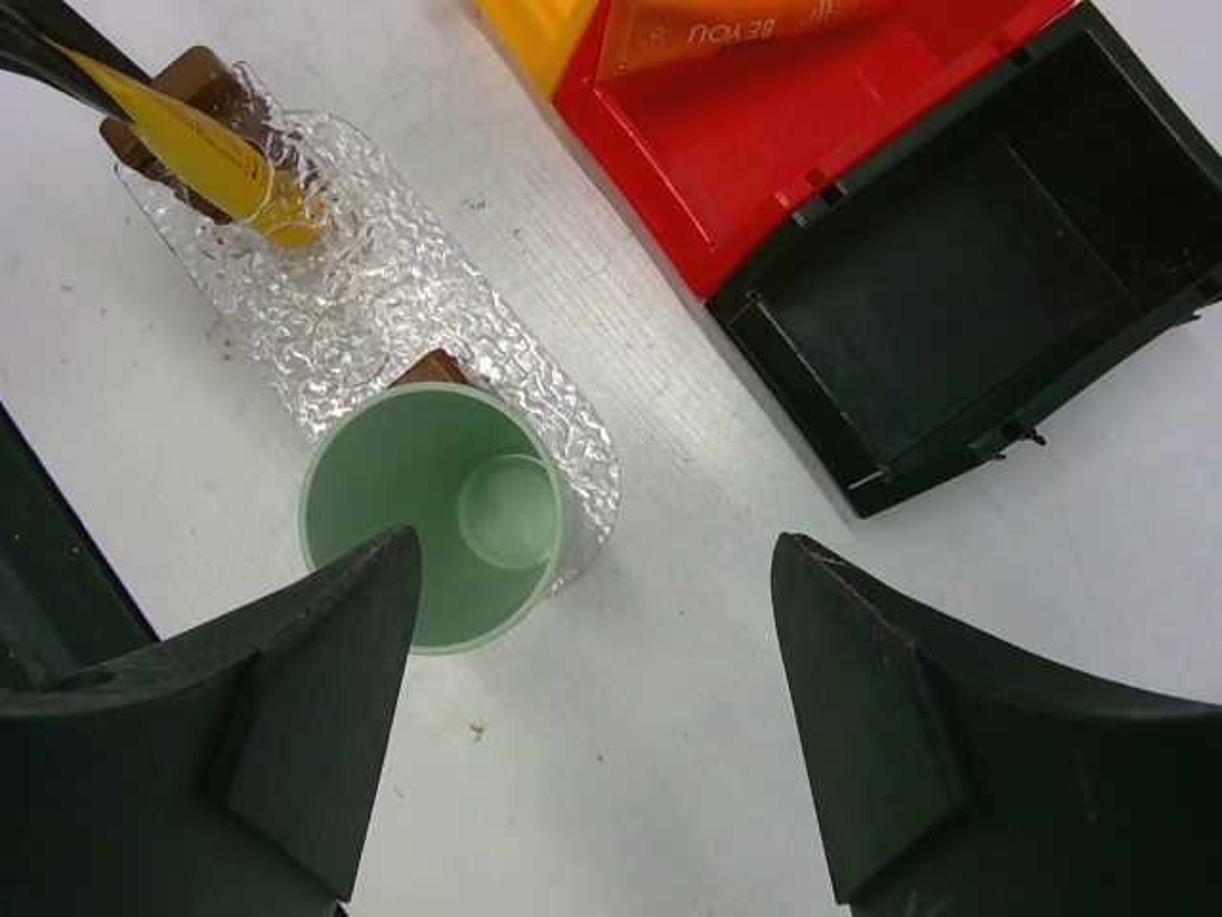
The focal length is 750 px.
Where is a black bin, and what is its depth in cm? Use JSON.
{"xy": [1033, 230], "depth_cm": 35.5}
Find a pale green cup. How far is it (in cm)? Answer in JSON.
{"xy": [430, 457], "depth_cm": 30.9}
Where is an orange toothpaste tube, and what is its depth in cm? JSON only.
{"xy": [652, 33], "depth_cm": 31.9}
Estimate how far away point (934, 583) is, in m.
0.351
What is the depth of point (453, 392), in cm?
24.1
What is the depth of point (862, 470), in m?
0.319
